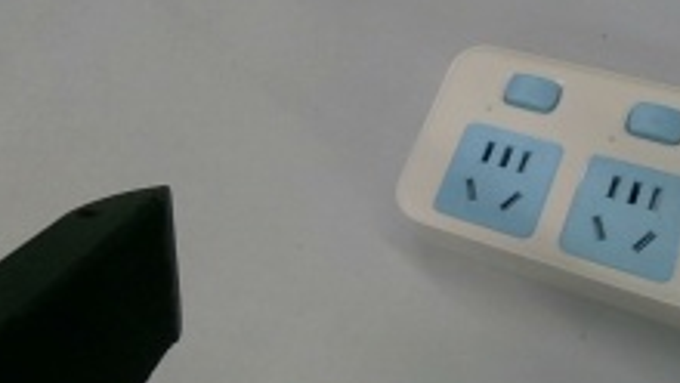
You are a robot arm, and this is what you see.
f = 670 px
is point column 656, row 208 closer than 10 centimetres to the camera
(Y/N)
N.

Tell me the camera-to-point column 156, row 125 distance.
Roughly 30.5 centimetres.

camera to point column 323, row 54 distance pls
Roughly 29.0 centimetres.

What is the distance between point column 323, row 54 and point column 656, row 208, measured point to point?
Roughly 15.6 centimetres.

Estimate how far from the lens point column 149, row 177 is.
Roughly 29.5 centimetres.

